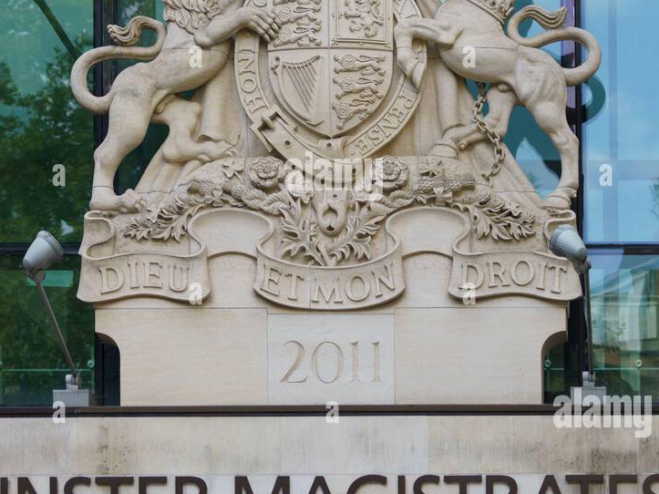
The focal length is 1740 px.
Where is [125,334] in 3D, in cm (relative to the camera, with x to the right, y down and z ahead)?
(-206, 88, 1758)

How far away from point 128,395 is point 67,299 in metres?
2.50

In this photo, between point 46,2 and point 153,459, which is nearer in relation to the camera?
point 153,459

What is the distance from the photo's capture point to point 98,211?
17940 millimetres

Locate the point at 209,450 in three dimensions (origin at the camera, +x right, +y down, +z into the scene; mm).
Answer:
(-1119, 1895, 16207)

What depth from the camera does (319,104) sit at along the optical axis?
1790cm

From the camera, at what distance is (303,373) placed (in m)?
17.4

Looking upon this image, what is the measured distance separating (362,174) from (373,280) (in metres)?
1.15

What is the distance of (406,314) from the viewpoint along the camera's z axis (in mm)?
17527

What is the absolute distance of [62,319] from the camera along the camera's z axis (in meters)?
19.5

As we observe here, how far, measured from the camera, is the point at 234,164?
59.0 ft

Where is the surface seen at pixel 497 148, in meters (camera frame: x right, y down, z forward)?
(1.76, -1.04, 18.20)

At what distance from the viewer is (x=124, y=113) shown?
1822cm

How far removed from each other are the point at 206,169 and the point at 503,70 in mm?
3301

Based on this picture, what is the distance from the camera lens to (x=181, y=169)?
18243 millimetres

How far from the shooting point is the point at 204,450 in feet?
53.2

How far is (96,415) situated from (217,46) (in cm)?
427

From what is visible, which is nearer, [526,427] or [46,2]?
[526,427]

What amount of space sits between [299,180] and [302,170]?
0.36ft

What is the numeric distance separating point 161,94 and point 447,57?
303cm
